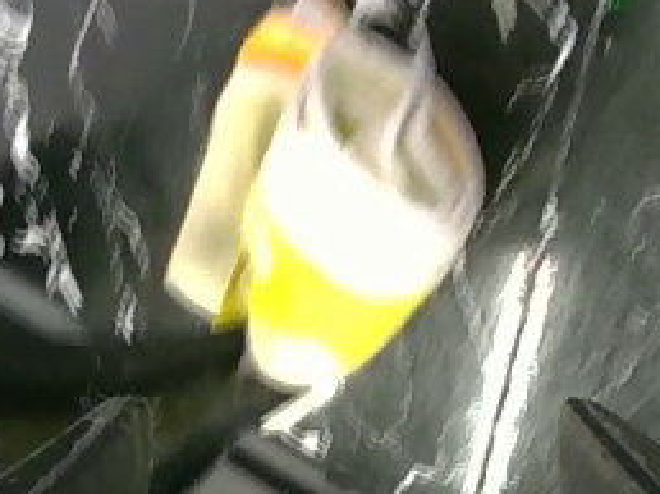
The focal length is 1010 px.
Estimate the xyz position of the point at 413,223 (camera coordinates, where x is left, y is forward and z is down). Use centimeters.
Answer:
(-1.8, 22.1, -0.5)

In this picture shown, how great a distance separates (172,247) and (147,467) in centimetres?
22.5

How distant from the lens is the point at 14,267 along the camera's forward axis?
449 mm

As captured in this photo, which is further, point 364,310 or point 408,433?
point 408,433

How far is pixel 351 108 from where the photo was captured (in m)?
0.230

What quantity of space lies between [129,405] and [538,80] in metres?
0.137

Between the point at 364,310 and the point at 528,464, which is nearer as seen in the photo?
the point at 364,310

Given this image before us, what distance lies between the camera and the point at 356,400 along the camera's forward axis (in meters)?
0.346

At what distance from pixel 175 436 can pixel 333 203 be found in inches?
3.24

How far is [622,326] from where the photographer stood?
10.11 inches

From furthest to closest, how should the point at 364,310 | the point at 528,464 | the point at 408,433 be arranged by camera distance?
the point at 408,433 → the point at 528,464 → the point at 364,310

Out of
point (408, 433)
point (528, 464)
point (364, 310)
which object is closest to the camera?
point (364, 310)

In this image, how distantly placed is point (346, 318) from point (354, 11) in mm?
78

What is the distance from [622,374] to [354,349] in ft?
0.240

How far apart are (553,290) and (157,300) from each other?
178 mm

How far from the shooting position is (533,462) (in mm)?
307

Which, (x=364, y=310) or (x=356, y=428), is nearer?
(x=364, y=310)

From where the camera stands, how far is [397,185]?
0.220m

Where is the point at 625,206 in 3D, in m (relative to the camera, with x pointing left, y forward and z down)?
(-0.071, 0.237, -0.010)

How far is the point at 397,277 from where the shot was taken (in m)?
0.232

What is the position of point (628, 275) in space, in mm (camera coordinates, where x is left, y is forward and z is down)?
(-74, 247, 7)

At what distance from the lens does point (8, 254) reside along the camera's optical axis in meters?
0.444

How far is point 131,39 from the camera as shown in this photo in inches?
12.46
